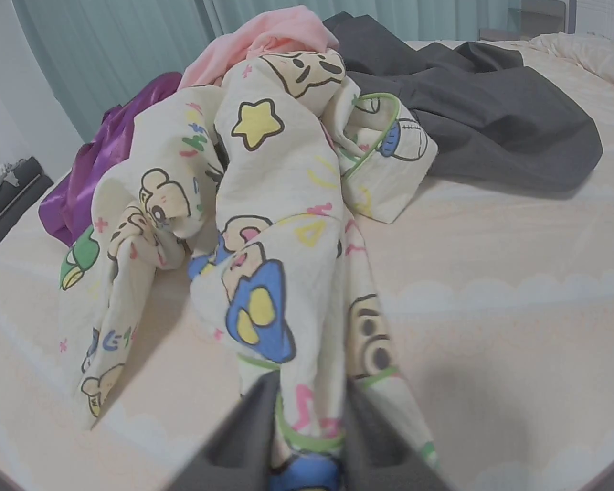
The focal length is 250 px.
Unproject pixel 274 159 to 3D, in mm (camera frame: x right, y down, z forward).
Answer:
(-13, -35, 96)

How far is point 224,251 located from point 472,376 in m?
0.105

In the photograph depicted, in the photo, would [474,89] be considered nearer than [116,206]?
No

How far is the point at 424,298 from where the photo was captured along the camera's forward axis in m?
0.096

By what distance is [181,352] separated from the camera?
10.0 cm

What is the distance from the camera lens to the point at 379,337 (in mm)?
89

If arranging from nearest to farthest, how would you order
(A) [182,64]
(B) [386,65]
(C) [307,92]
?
(C) [307,92] < (B) [386,65] < (A) [182,64]

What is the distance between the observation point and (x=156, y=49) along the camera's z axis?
1.099 metres

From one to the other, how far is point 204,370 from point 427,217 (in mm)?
133

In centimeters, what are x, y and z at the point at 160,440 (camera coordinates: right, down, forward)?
(-5.7, 7.7, 7.2)

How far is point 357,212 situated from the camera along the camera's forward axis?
0.454 ft

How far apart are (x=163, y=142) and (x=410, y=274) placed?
0.400 feet

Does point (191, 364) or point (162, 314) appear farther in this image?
point (162, 314)

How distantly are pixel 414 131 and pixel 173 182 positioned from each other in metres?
0.115

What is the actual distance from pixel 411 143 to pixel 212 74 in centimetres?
13.4

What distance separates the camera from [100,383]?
0.082 metres

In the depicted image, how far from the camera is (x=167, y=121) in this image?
0.311 ft

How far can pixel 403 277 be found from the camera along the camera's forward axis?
0.349ft

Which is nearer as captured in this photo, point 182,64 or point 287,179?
point 287,179

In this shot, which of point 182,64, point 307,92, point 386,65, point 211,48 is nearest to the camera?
point 307,92

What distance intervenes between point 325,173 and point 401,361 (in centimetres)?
7.9

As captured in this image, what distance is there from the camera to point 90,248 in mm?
111

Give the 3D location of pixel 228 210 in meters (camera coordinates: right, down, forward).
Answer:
(-0.032, -0.014, 0.098)
